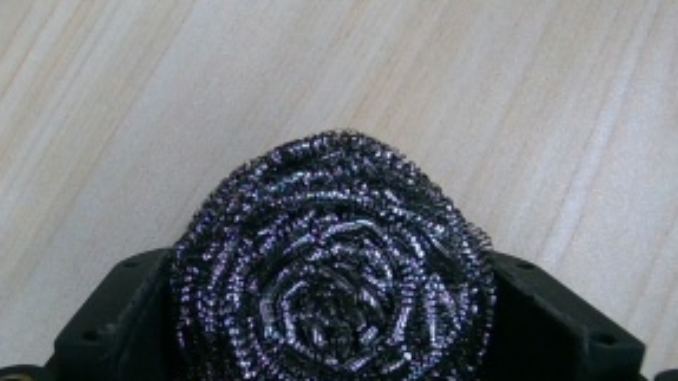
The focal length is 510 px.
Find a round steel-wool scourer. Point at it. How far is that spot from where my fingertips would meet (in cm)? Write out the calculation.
Where the fingertips would meet: at (320, 287), depth: about 11.4 cm
Round steel-wool scourer: at (334, 287), depth: about 7.1 cm
Forward = object depth - fingertip depth = 7.1 - 11.4 = -4.3 cm
Right of the fingertips: about -0.2 cm
Down from the fingertips: about -0.3 cm
Total distance = sqrt(forward^2 + right^2 + down^2) = sqrt((-4.3)^2 + (-0.2)^2 + (-0.3)^2) = 4.3 cm
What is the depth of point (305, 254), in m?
0.071
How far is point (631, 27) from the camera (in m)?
0.127
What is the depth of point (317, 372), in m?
0.071
